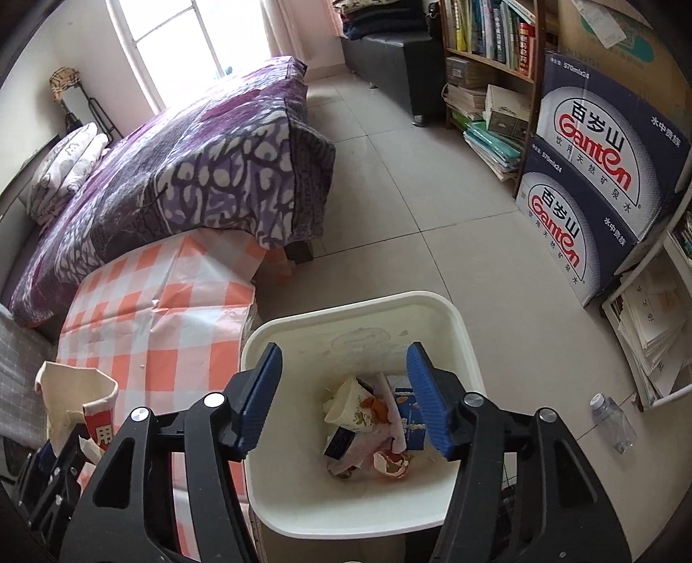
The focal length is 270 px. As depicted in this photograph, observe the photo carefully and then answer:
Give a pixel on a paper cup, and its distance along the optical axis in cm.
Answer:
[348,405], 36.9 cm

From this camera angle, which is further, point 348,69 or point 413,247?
point 348,69

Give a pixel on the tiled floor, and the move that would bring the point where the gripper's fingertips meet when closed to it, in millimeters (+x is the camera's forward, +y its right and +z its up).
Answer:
(433,208), offset (555, 237, 240)

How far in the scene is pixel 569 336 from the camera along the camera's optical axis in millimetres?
420

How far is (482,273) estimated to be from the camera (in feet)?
1.805

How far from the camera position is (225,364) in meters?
0.257

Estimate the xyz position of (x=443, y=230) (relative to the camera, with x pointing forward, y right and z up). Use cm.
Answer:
(63.6, 24.8, 13.2)

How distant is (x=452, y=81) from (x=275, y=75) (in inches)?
24.63

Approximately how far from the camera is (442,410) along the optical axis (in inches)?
2.85

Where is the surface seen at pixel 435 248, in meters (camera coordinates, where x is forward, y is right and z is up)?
(0.611, 0.214, 0.082)

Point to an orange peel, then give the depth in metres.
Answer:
(377, 405), 0.392 metres

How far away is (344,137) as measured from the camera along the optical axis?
3.292 feet

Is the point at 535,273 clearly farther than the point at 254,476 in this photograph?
Yes

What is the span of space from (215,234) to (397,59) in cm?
92.7

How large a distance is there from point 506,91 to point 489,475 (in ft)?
2.947

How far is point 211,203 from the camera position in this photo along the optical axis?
1.376ft

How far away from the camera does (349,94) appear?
1.354m

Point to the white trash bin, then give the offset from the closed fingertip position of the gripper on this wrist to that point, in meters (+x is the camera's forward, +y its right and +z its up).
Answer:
[359, 305], offset (0.135, 0.012, 0.014)

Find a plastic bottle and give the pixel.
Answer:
(614, 420)

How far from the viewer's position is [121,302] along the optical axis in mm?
340

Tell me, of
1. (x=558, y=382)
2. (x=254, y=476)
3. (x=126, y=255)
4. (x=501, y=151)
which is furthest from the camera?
(x=501, y=151)

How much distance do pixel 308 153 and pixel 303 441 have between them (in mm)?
472
